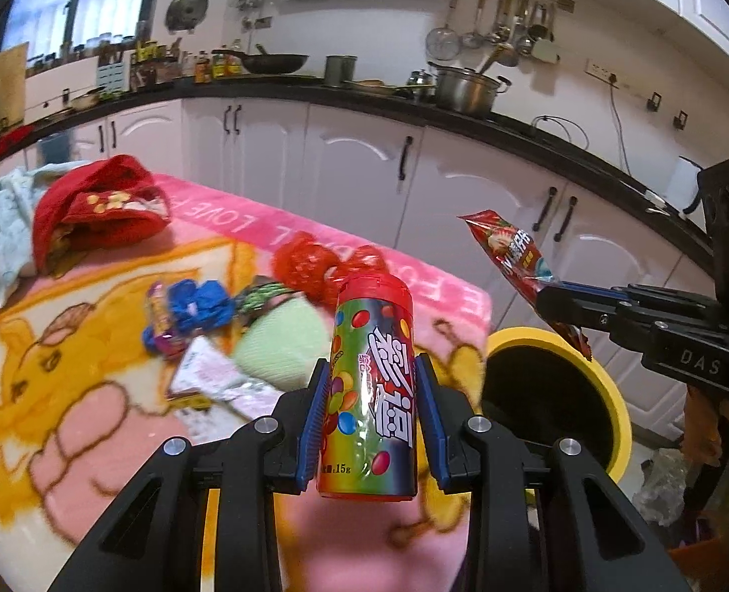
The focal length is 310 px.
**Question:** Compute the depth of the spot at (197, 449) in camera coordinates.
**Answer:** 0.069m

**Question:** Is the spot at (502, 296) at a shallower depth than the spot at (128, 178)?
**Answer:** nope

**Question:** In this picture, how far from the camera is the spot at (462, 471)?
**Answer:** 0.064m

**Question:** Measure how far the spot at (502, 296) and the spot at (197, 449) are from each other.
**Answer:** 0.883m

